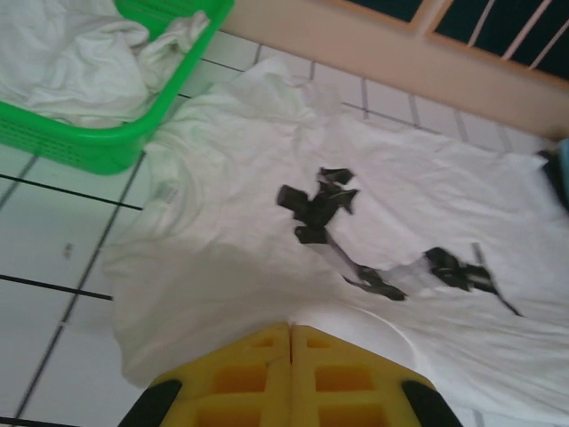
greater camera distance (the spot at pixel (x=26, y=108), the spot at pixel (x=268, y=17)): The spot at pixel (x=268, y=17).
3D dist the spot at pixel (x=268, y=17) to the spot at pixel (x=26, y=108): 393 millimetres.
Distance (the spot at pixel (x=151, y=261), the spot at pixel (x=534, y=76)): 713 millimetres.
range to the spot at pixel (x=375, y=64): 634 millimetres.
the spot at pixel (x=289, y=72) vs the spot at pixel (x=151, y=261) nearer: The spot at pixel (x=151, y=261).
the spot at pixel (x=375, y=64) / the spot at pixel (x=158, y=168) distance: 443 millimetres.
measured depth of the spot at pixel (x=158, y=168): 407 millimetres.
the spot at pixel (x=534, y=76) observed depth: 628 millimetres.
